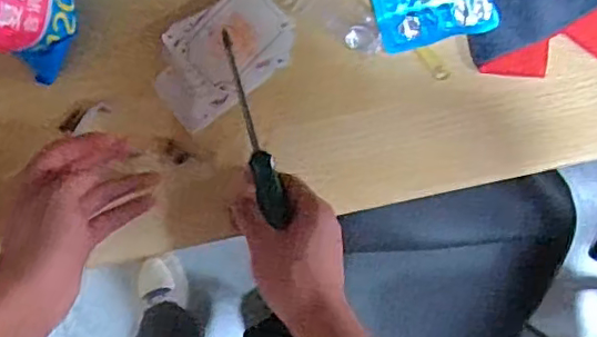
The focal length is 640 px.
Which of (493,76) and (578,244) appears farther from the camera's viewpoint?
(578,244)

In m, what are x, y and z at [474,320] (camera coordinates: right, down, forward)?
(0.332, 0.287, 1.191)

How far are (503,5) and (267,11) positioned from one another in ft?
0.632

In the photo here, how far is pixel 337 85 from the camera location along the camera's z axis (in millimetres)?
535

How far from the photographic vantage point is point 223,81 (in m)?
0.522

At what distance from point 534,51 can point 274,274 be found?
290mm

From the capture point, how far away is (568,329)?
1267 mm

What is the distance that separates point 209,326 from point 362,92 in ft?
2.727

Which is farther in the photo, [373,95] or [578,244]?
[578,244]

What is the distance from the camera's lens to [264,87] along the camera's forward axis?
0.525 meters

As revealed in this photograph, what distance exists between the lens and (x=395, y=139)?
0.543 m

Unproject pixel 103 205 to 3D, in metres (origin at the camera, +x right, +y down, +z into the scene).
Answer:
(-0.144, 0.027, 0.486)

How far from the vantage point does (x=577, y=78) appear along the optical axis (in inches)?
20.99

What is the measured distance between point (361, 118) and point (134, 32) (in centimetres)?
19.9

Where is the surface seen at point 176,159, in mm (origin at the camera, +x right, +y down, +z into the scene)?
(-99, -7, 529)

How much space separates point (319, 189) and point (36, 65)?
242 mm

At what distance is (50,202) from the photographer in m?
0.417

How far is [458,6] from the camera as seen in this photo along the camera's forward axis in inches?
19.86

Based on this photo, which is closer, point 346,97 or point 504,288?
point 346,97

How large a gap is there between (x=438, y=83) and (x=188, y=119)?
0.211m

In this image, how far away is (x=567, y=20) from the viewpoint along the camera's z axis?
525 millimetres
